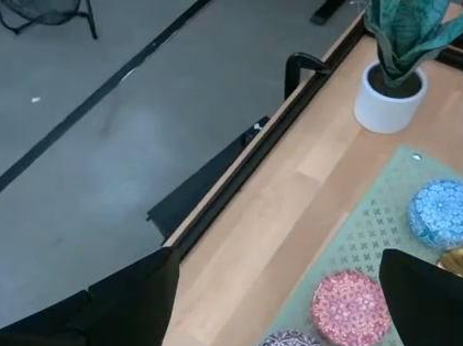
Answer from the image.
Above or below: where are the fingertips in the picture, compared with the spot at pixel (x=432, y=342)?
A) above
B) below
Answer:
A)
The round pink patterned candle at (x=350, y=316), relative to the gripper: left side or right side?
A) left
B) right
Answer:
B)
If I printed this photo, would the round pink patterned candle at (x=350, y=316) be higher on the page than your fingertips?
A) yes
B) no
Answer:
B)
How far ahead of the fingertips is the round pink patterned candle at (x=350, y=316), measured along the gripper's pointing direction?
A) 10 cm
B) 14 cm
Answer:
B)
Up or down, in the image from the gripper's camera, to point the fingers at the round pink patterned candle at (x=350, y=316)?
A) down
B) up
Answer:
A)
